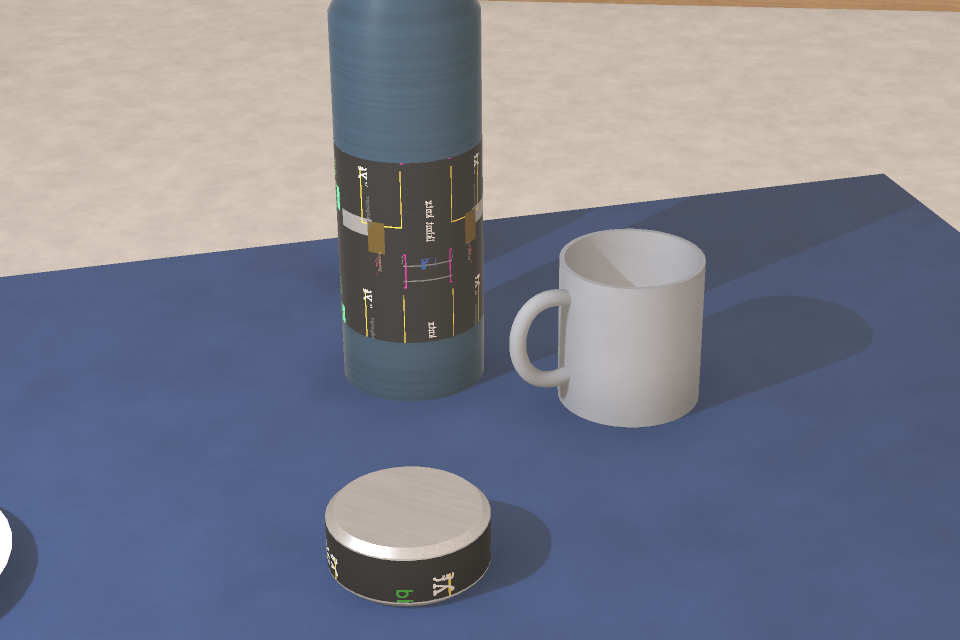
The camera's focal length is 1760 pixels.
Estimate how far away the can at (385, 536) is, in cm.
89.1
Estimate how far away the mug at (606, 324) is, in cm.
110.3
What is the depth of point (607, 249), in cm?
108.0
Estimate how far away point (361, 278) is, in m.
1.048
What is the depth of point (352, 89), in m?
0.996
